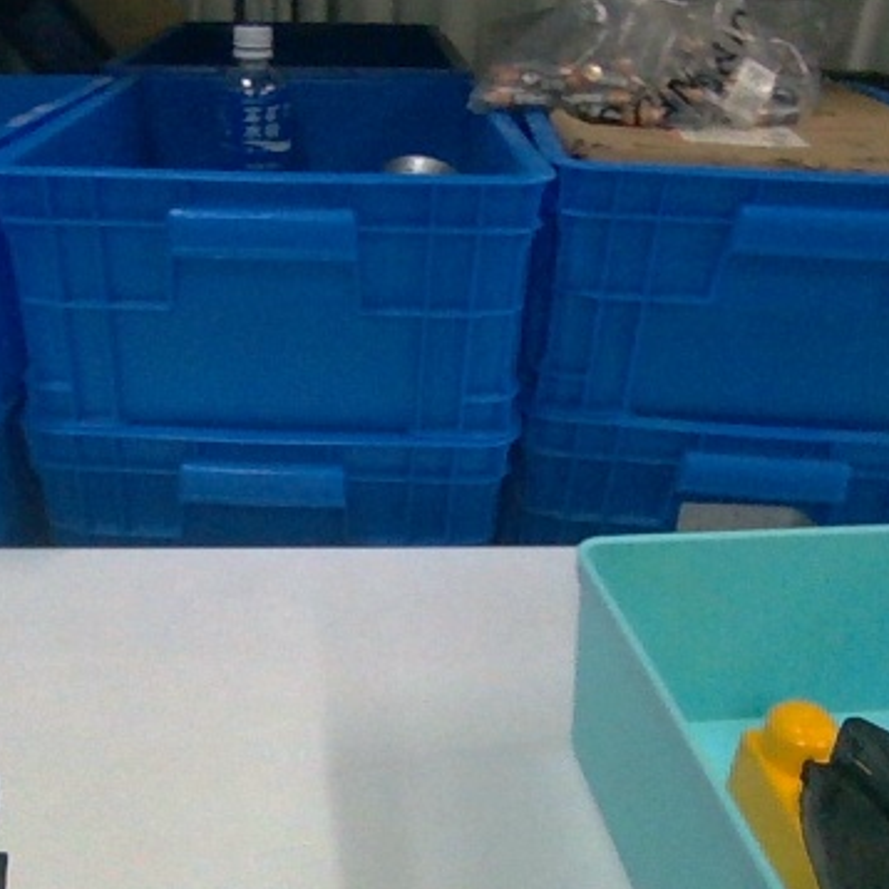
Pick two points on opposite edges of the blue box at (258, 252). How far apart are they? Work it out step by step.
True size ≈ 29.2 cm
Endpoints: (12, 250), (526, 255)
Apparent size = √((526 - 12)² + (255 - 250)²) = 514 px
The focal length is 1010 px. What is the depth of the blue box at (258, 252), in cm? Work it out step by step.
Distance = focal length × true size / apparent size = 1010 × 29.2 / 514 = 57.4 cm
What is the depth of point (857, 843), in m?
0.096
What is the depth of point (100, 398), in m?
0.619
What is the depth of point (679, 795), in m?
0.324
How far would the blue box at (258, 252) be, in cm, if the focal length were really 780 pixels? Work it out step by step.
Distance = focal length × true size / apparent size = 780 × 29.2 / 514 = 44.3 cm
